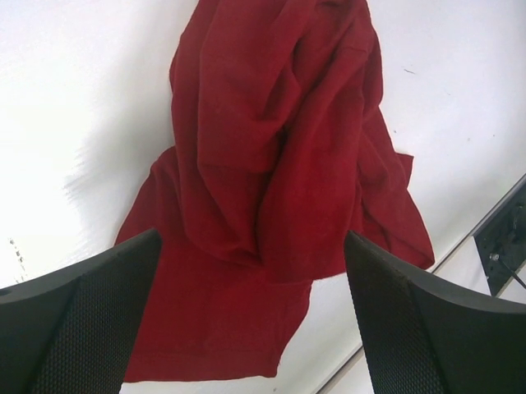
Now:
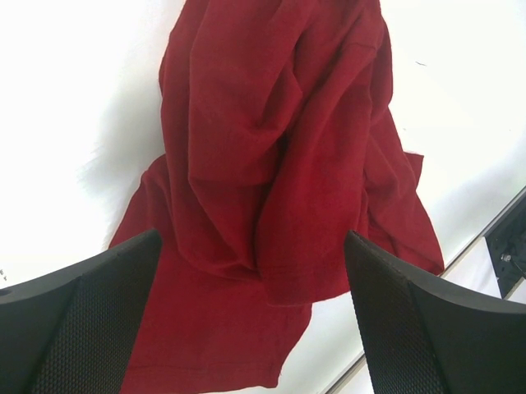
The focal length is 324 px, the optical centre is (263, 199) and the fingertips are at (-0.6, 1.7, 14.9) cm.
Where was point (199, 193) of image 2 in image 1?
[206, 177]
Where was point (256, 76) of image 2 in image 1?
[260, 73]
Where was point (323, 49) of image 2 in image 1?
[319, 52]
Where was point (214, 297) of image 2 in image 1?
[217, 282]
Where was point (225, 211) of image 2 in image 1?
[230, 196]
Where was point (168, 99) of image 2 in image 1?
[177, 95]
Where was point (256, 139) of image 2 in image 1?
[260, 129]
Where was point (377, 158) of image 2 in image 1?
[369, 152]
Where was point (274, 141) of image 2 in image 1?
[275, 132]
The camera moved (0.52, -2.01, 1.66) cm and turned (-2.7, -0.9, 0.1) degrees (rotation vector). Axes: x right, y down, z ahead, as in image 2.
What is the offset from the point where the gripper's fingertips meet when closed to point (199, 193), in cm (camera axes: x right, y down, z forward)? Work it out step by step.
In image 1: (206, 177)
Lens distortion: small
Without the rotation = (206, 177) rotated by (2.7, 0.9, -0.1) degrees = (211, 162)
Parallax in y = 162 − 193 = -31 px
Pixels from centre = 162 − 199 = -37 px
Depth = (focal length × move down − pixels from centre × move ahead) ÷ parallax = (324 × (-2.01) − (-37) × 1.66) ÷ (-31) = (-651.24 − (-61.42)) ÷ (-31) = -589.82 ÷ (-31) = 19.0 cm
Right of the camera = (x − centre x) × depth ÷ focal length = (199 − 263) × 19.0 ÷ 324 = -3.8 cm
Down from the camera = (y − centre y) × depth ÷ focal length = (193 − 199) × 19.0 ÷ 324 = -0.4 cm
From the fingertips = (right, down, depth) − fingertips = (-3.8, -0.4, 19.0) − (-0.6, 1.7, 14.9) = (-3.2, -2.1, 4.1) cm
Would closing now pinch that exact spot? no
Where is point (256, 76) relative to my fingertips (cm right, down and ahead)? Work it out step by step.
In image 1: (260, 73)
Lens distortion: small
Without the rotation = (260, 73) rotated by (2.7, 0.9, -0.1) degrees = (265, 55)
Parallax in y = 55 − 76 = -21 px
Pixels from centre = 55 − 199 = -144 px
Depth = (focal length × move down − pixels from centre × move ahead) ÷ parallax = (324 × (-2.01) − (-144) × 1.66) ÷ (-21) = (-651.24 − (-239.04)) ÷ (-21) = -412.2 ÷ (-21) = 19.6 cm
Right of the camera = (x − centre x) × depth ÷ focal length = (256 − 263) × 19.6 ÷ 324 = -0.4 cm
Down from the camera = (y − centre y) × depth ÷ focal length = (76 − 199) × 19.6 ÷ 324 = -7.4 cm
From the fingertips = (right, down, depth) − fingertips = (-0.4, -7.4, 19.6) − (-0.6, 1.7, 14.9) = (0.2, -9.1, 4.7) cm
Would closing now pinch that exact spot? no
